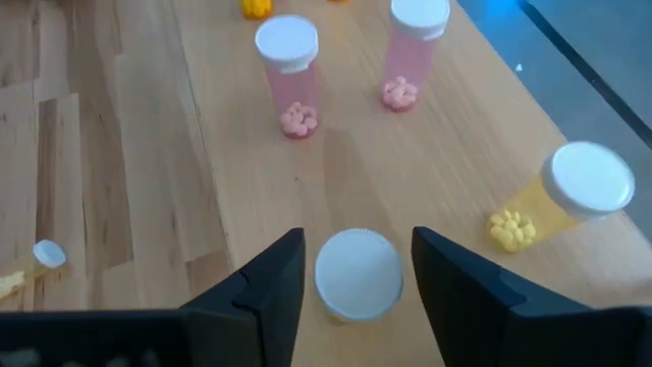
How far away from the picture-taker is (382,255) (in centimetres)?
9.8

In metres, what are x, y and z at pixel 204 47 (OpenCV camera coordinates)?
(-0.086, -0.091, 0.220)

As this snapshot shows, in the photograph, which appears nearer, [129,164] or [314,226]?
[314,226]

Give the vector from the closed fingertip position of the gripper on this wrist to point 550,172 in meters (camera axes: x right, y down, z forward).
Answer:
(0.064, -0.022, 0.003)

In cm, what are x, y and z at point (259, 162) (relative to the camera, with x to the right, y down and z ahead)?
(-4.0, -1.1, 18.2)

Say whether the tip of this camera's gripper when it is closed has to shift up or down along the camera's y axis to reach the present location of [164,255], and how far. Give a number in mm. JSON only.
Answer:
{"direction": "down", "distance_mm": 49}

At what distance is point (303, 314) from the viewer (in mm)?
149

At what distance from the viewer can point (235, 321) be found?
47 mm

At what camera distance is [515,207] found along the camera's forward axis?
149 millimetres

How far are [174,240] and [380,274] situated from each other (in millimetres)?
274

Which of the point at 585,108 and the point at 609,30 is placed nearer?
the point at 585,108

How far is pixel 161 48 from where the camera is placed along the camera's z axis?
1.378 ft

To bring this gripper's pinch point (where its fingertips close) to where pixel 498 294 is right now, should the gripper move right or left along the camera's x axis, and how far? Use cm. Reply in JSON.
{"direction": "right", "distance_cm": 2.1}

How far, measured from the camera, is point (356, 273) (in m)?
0.096

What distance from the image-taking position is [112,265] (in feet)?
0.992

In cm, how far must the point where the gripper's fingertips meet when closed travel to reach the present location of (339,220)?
6.0

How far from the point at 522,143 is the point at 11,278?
423mm

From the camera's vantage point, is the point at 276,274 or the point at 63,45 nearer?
the point at 276,274

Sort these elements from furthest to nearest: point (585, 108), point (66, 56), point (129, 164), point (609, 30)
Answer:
point (609, 30) → point (585, 108) → point (66, 56) → point (129, 164)

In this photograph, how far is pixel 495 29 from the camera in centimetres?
163.3

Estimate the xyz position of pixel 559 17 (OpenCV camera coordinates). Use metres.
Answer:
(1.161, -0.846, 1.668)

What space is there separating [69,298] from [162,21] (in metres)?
0.354

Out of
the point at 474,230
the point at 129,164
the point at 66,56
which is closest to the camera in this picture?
the point at 474,230

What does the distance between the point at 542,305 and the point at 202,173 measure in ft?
1.100

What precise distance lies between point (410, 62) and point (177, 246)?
0.869ft

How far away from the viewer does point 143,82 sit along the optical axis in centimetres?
39.7

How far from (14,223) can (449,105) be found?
409 mm
